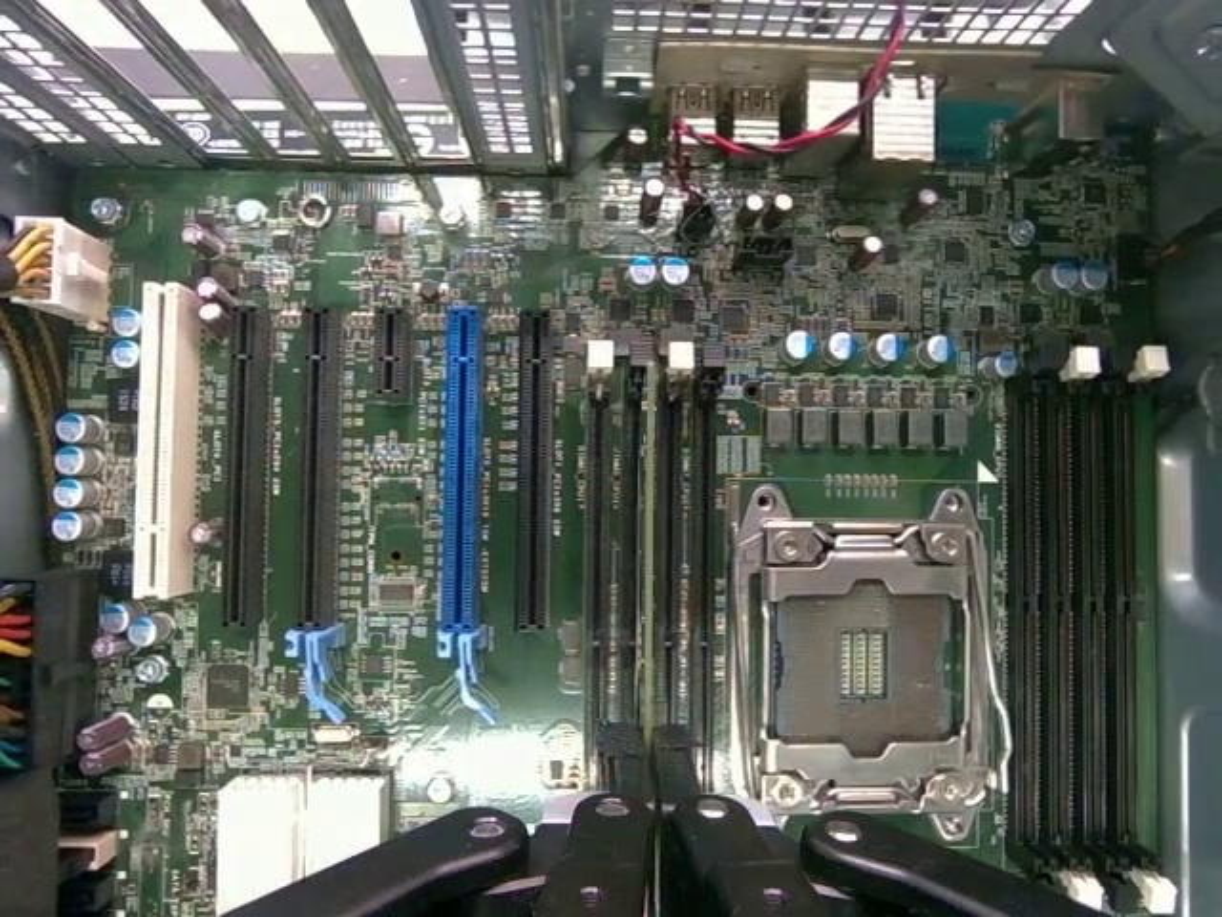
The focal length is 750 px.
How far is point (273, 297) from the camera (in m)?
0.220
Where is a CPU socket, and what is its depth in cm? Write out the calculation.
Location: (867, 705)
Endpoints: (730, 660), (995, 665)
Size in the image = √((995 − 730)² + (665 − 660)²) = 265 px
Real size ≈ 7.8 cm
Depth = focal length × real size ÷ size in the image = 750 × 7.8 ÷ 265 = 22.1 cm
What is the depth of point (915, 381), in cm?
22.5
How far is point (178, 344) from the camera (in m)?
0.207
